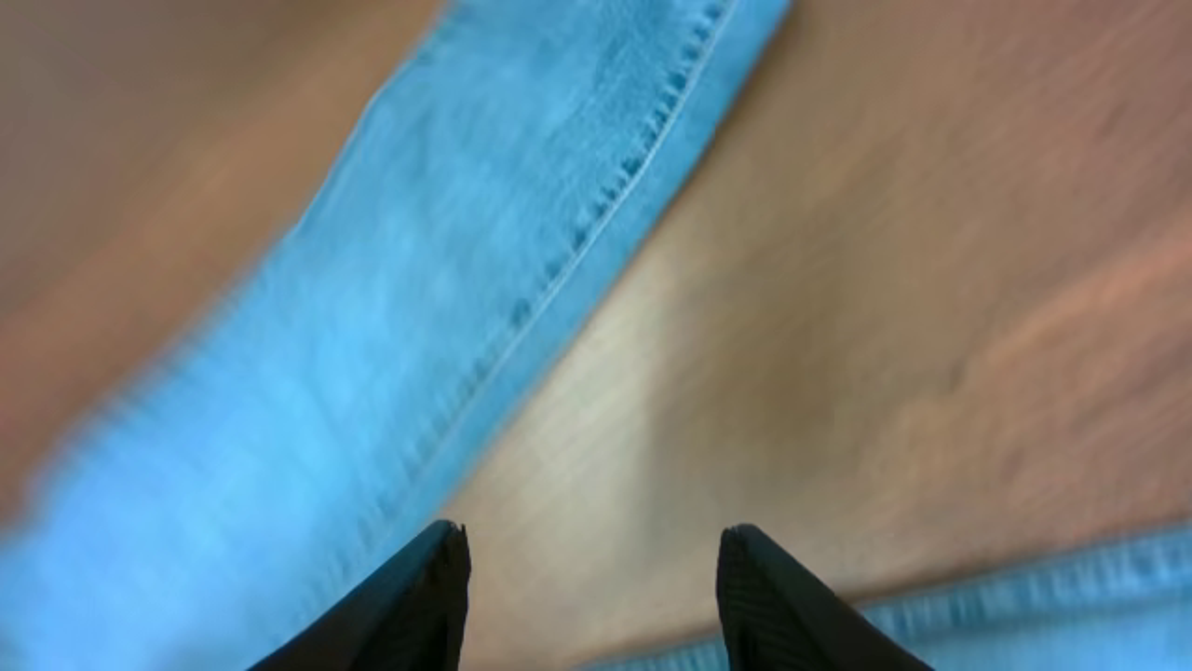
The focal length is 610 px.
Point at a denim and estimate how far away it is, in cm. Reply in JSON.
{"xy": [263, 468], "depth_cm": 36.8}
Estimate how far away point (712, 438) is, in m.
0.334
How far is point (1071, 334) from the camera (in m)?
0.312
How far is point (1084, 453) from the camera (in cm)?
31.0
